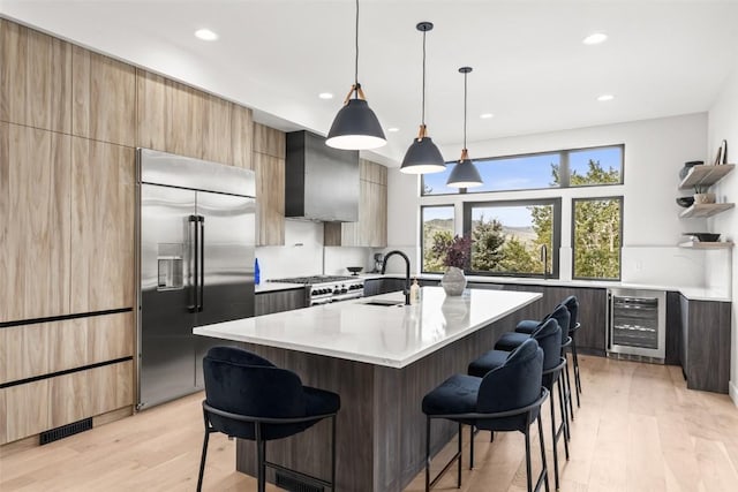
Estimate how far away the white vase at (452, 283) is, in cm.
385.5
